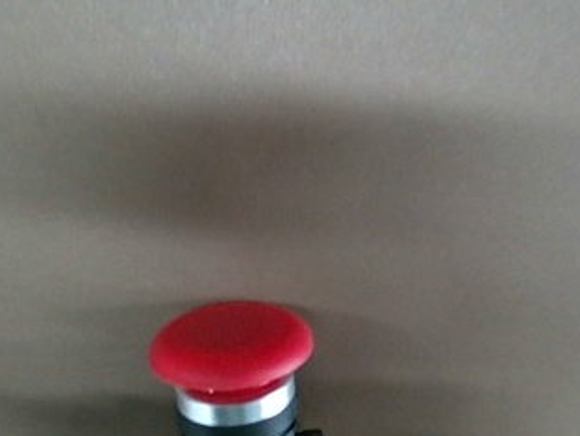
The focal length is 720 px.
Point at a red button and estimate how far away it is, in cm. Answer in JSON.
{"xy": [226, 351], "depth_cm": 16.5}
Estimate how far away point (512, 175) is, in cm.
18.1
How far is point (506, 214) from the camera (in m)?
0.183
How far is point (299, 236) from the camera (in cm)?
18.3
